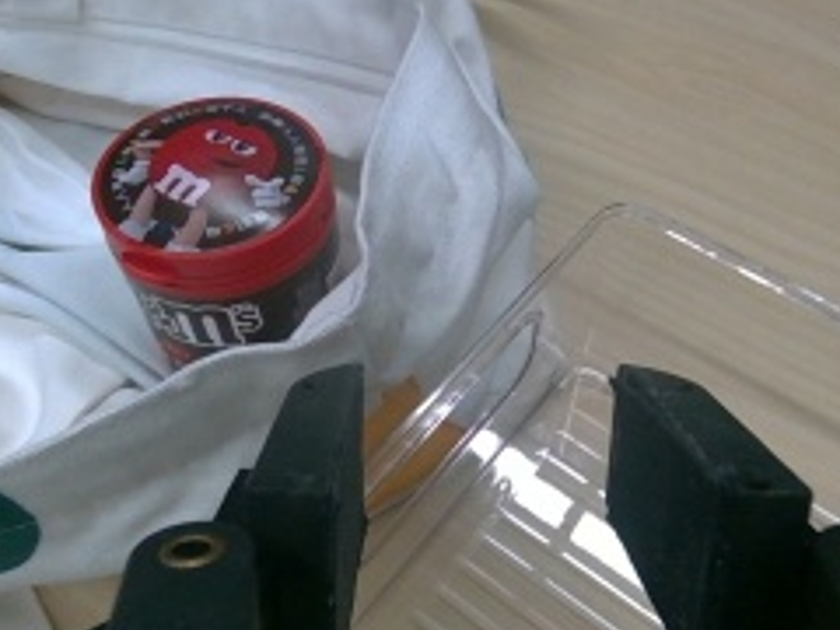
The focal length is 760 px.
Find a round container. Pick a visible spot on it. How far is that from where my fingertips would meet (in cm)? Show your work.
Where the fingertips would meet: pixel (482, 421), depth ≈ 11.2 cm
Round container: pixel (215, 194), depth ≈ 19.6 cm
Ahead = object depth - fingertip depth = 19.6 - 11.2 = 8.4 cm
Right of the fingertips ≈ -6.2 cm
Down from the fingertips ≈ -5.4 cm
Distance = √(ahead² + right² + down²) = √(8.4² + (-6.2)² + (-5.4)²) = 11.8 cm
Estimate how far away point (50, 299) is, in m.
0.256
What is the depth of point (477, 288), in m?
0.180
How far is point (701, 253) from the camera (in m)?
0.291
